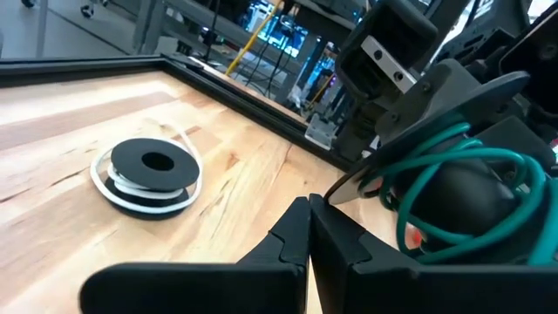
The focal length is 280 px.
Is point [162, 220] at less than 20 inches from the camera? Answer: yep
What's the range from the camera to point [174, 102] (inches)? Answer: I'd estimate 16.4 inches.
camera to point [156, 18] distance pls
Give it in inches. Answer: Depth: 83.4 inches.
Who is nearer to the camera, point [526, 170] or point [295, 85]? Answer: Looks like point [526, 170].
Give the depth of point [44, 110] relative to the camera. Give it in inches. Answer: Maybe 10.6 inches.
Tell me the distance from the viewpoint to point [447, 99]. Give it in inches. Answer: Maybe 5.7 inches.
